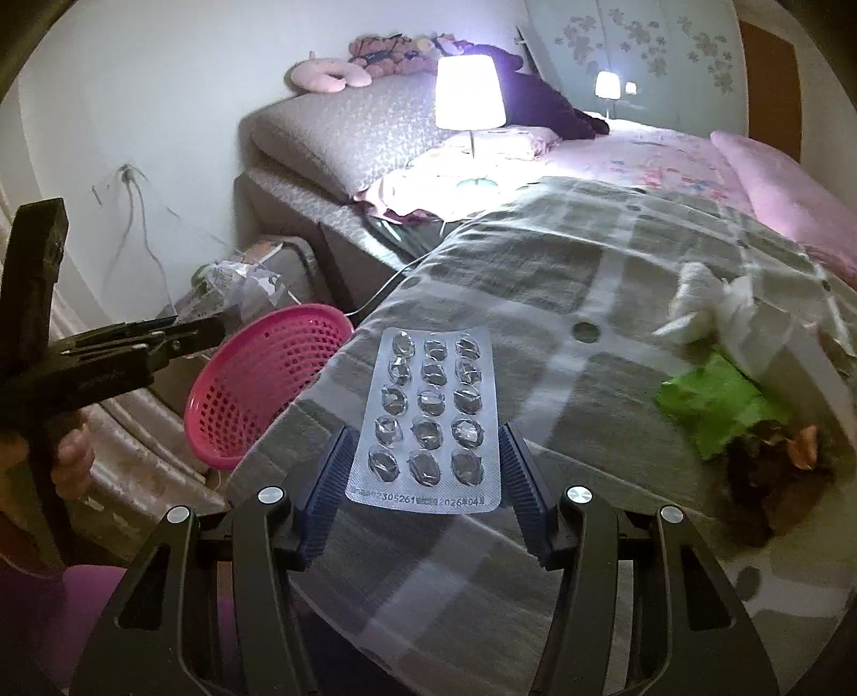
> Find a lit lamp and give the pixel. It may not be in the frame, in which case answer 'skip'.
<471, 99>
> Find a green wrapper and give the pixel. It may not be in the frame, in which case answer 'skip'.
<707, 401>
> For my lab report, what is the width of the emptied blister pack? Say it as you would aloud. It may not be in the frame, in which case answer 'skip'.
five centimetres
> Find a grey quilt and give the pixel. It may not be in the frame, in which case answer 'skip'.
<589, 278>
